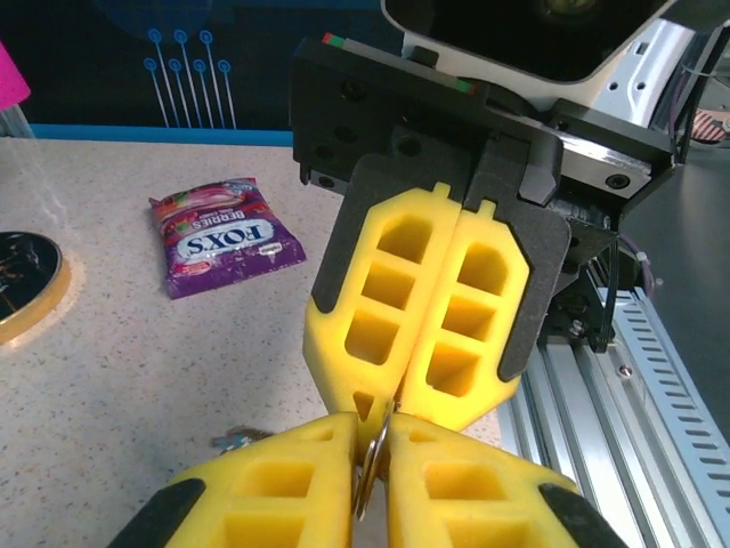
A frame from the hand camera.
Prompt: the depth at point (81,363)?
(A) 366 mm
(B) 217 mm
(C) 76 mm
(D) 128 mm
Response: (A)

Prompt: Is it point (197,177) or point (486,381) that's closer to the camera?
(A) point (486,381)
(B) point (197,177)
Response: (A)

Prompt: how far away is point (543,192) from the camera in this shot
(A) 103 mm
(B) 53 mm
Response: (A)

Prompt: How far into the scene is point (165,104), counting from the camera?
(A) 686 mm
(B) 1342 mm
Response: (A)

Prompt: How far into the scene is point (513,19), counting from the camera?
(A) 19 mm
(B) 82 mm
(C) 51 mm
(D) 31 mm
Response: (B)

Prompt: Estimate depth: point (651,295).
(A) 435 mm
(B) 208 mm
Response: (A)

